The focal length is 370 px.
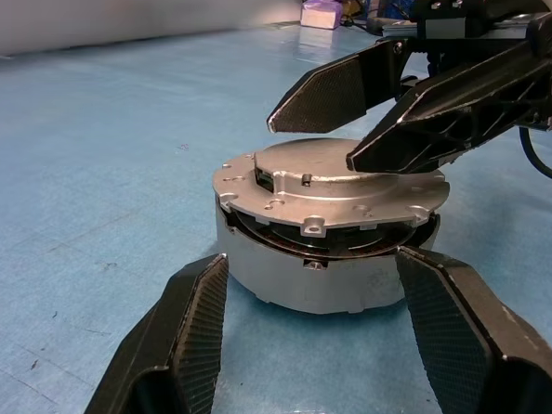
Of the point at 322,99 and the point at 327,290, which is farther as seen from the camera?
the point at 322,99

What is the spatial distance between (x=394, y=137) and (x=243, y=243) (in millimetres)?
64

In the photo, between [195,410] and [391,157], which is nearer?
[195,410]

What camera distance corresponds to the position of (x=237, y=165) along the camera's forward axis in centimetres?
16.3

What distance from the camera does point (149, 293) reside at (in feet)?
0.486

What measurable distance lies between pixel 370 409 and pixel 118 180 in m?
0.188

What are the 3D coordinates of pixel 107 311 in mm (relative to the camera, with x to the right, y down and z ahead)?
(-65, 41, 139)

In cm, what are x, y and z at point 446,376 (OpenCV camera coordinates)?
(3.6, 3.6, 7.5)

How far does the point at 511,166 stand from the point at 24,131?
1.255 feet

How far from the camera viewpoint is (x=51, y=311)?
0.450 ft

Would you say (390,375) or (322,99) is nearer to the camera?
(390,375)

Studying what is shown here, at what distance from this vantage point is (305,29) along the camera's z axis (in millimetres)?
958

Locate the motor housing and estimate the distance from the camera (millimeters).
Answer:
(330, 265), 121 millimeters

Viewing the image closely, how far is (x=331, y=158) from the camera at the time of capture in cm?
15.3

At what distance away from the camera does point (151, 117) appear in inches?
12.71

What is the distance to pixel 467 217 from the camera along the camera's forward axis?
0.217 metres

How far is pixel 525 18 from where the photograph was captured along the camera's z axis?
119 millimetres

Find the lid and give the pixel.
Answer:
(334,187)

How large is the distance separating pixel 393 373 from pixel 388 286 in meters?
0.030
